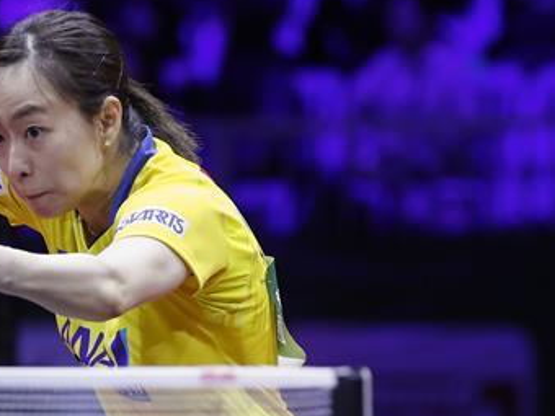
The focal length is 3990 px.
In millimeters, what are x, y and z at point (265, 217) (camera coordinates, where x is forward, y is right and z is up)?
(21461, -66, -53)

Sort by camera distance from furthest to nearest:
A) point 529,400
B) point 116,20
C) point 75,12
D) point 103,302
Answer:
point 116,20, point 529,400, point 75,12, point 103,302

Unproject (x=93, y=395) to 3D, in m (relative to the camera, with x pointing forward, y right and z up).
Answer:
(7.25, -0.33, -0.34)

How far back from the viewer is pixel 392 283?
20908 millimetres

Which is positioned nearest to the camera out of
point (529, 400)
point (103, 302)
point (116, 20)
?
point (103, 302)

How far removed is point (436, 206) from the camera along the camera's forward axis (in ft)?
70.0

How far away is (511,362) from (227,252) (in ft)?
43.0

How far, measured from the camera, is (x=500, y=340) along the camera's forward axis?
2047 centimetres

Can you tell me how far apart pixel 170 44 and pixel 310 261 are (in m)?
3.18

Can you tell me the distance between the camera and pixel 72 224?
8.12 m

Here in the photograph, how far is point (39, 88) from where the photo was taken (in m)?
7.53

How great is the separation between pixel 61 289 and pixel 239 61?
1721 cm

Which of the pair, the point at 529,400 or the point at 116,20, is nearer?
the point at 529,400

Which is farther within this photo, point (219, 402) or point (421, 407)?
point (421, 407)

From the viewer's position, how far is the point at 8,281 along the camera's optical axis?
21.1 ft

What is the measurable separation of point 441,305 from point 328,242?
0.75 metres

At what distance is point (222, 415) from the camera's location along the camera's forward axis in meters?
6.90

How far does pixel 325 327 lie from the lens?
2090 centimetres

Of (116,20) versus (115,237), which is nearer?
(115,237)

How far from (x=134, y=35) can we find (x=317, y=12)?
1.17 meters

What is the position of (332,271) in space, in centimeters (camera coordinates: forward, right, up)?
(2105, 29, -34)

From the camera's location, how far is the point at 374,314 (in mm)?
20943

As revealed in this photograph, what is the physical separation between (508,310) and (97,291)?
14.0 metres
